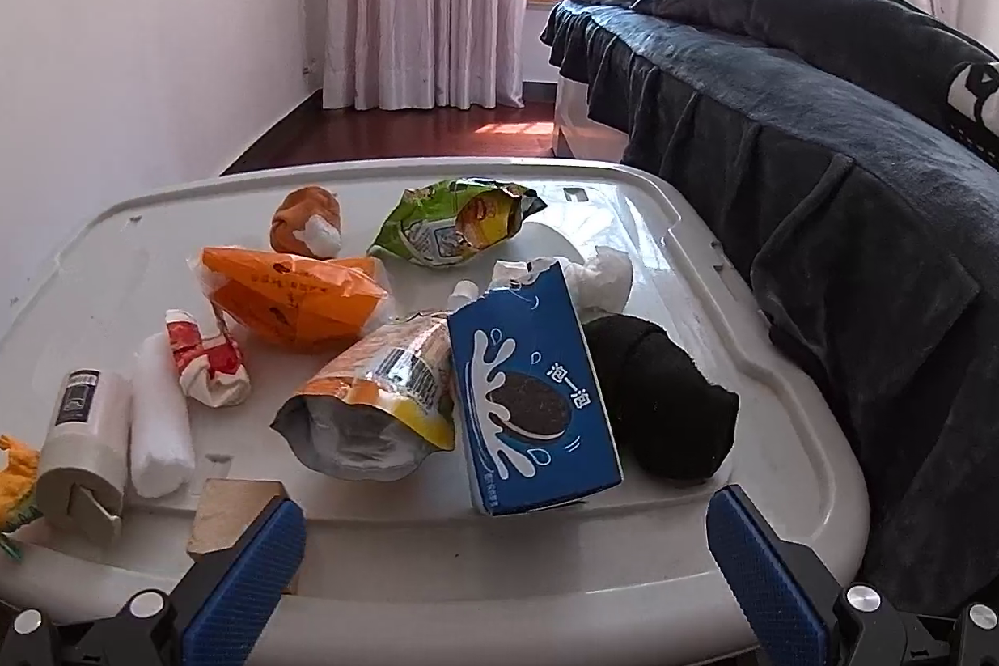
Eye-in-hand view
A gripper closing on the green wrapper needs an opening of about 6 cm.
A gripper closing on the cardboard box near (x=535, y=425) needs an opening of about 5 cm.
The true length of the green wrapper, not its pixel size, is 12 cm.
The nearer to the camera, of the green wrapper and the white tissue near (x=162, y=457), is the white tissue.
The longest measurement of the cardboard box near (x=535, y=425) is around 8 cm.
